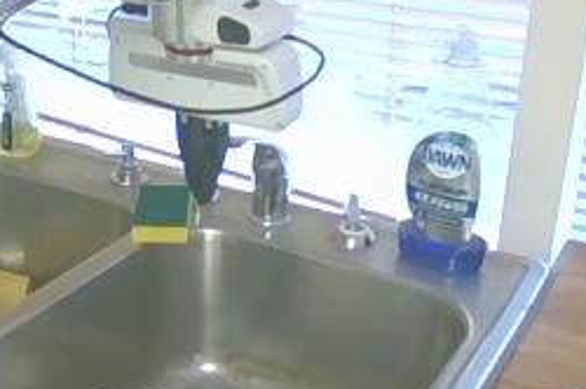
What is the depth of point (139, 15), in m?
0.862
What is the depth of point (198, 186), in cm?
89.9
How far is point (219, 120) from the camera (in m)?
0.851
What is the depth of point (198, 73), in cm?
83.5
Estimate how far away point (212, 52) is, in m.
0.811
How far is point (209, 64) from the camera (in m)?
0.823
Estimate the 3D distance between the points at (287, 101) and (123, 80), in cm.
17.8
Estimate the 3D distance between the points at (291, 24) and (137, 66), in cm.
15.9
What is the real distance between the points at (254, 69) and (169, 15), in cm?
8.6
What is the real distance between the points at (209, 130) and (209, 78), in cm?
5.5
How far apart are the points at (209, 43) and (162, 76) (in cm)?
8.3
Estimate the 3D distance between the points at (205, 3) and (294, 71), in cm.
9.7
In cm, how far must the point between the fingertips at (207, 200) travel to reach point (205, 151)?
6.2
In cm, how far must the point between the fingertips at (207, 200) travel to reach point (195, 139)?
7.1
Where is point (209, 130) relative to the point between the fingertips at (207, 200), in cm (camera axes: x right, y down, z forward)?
0.0, -6.5, -5.5
